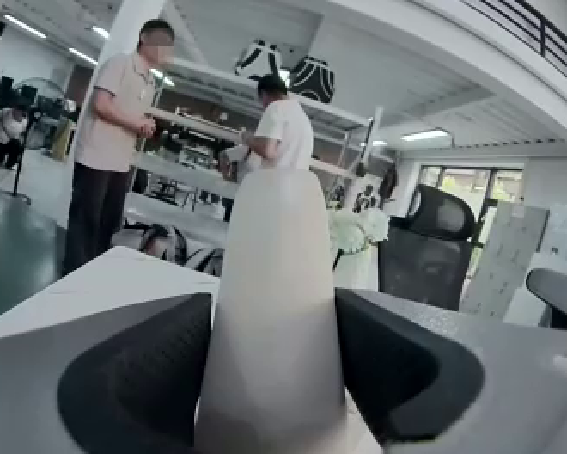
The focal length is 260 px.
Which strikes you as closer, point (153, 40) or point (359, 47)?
point (153, 40)

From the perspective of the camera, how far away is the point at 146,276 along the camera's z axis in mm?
535

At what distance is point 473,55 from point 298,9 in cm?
170.7

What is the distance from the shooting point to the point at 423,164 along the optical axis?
14.370 feet

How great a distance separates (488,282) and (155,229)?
13.435 feet

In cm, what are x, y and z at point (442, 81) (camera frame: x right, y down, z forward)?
(188.4, -158.0, 242.1)

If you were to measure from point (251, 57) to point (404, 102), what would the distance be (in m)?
2.717

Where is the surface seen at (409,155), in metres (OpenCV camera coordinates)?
(2.340, -1.224, 4.384)

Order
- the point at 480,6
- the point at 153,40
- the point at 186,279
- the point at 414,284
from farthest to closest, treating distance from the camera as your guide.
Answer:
the point at 480,6 → the point at 153,40 → the point at 414,284 → the point at 186,279

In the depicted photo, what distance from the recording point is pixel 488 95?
204.8 cm

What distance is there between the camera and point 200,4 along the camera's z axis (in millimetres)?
2225

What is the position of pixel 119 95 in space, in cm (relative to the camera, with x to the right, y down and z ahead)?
(-80.8, -60.4, 101.3)

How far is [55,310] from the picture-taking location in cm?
32.9

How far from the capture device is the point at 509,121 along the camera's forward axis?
8.544 feet

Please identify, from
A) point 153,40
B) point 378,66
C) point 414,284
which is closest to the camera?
point 414,284

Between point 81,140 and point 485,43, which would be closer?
point 81,140

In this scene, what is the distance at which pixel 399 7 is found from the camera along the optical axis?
1.433m

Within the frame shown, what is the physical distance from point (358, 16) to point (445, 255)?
69.74 inches

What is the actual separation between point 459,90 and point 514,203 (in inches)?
70.00

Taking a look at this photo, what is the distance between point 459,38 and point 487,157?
9.280ft

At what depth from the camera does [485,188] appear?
147.35 inches

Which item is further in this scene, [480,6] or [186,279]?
[480,6]

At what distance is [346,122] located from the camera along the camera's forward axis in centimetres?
205.6
